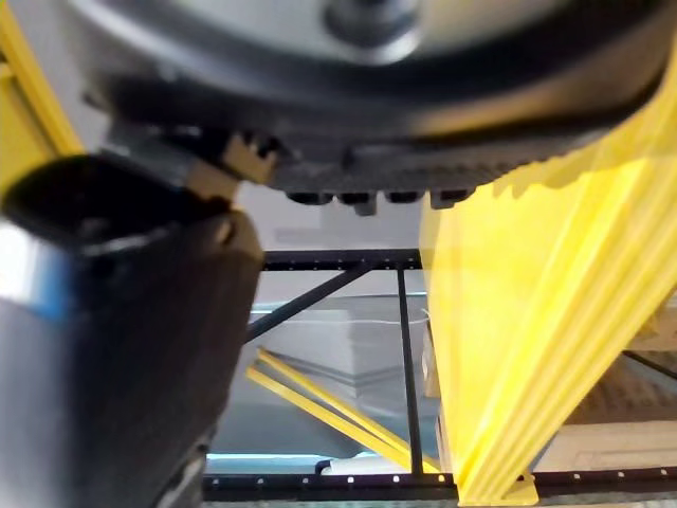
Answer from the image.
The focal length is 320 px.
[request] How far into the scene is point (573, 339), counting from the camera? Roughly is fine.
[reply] roughly 6 inches
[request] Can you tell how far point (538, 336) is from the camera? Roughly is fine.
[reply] roughly 7 inches
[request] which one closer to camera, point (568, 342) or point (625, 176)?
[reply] point (625, 176)
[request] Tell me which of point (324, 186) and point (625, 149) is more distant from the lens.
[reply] point (625, 149)
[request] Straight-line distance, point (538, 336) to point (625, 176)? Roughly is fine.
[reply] roughly 4 inches
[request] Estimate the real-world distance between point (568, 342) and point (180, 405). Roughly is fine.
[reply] roughly 7 inches
